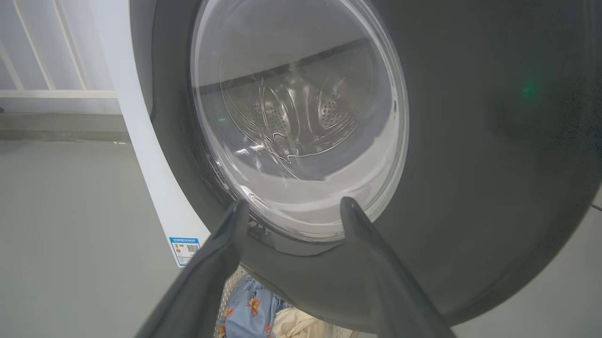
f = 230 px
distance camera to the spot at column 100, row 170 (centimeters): 95.7
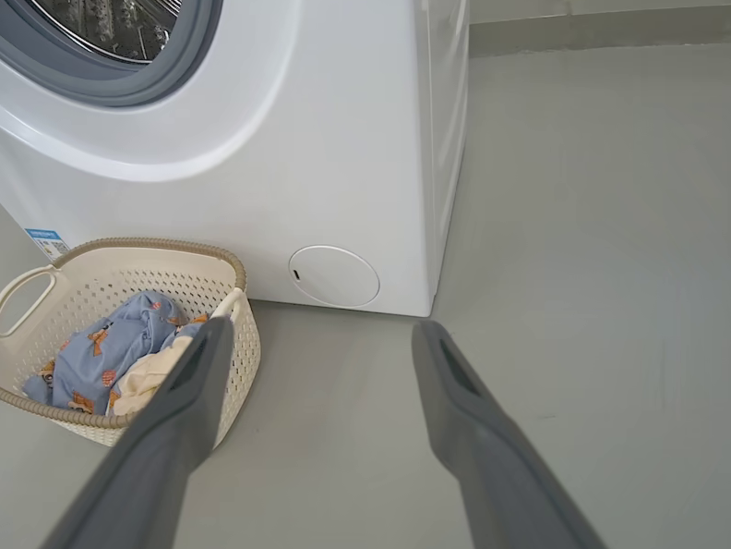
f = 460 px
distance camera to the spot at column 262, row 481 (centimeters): 45.2
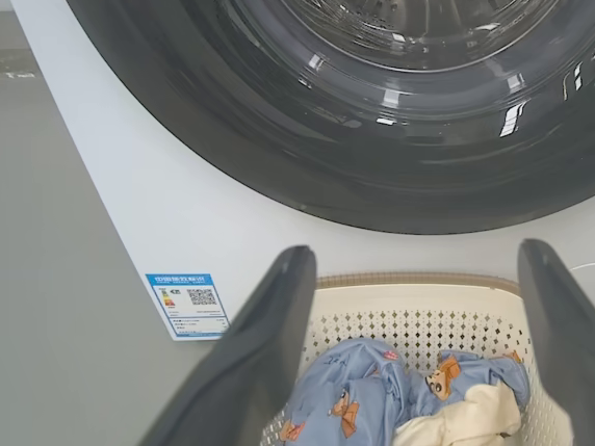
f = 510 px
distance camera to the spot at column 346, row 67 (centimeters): 41.2
